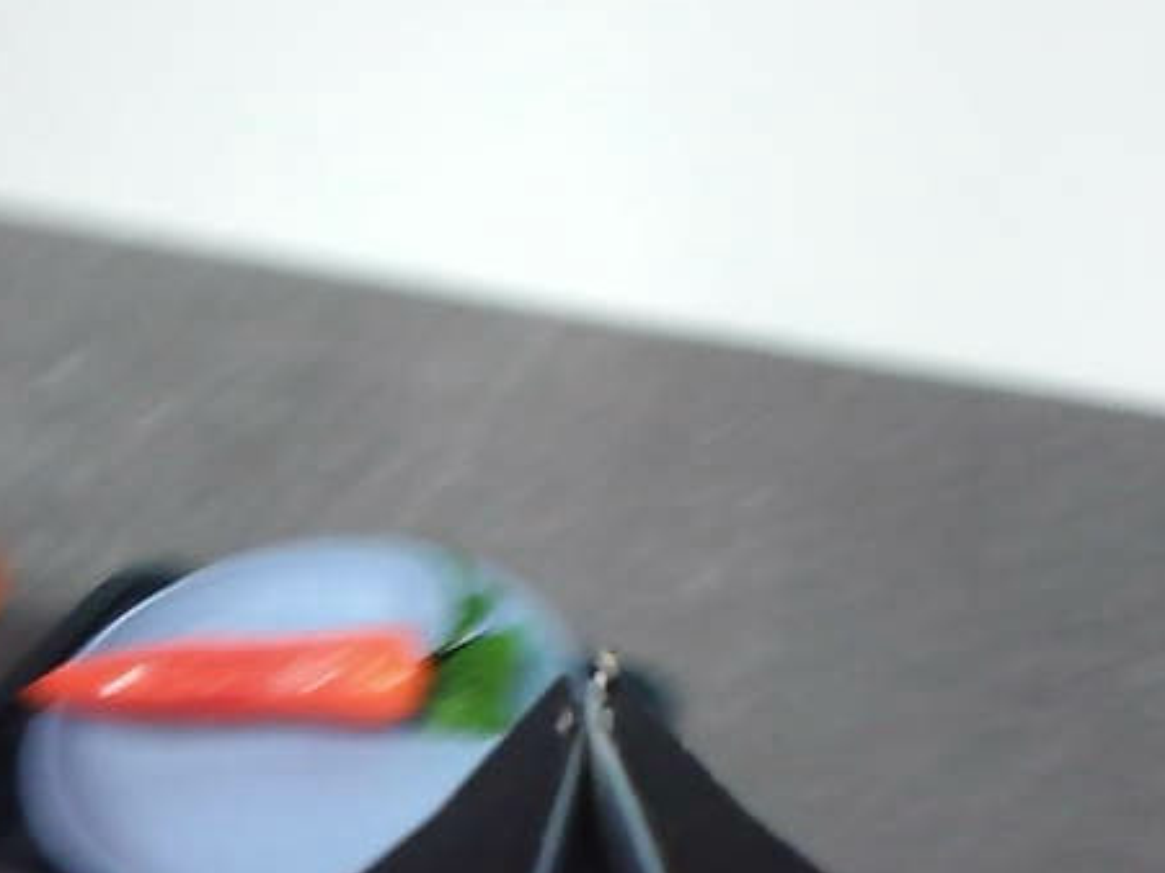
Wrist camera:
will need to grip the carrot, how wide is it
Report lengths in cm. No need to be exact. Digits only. 3
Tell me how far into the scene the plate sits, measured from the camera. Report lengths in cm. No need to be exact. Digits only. 42
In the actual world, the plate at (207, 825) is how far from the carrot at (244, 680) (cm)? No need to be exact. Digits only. 5
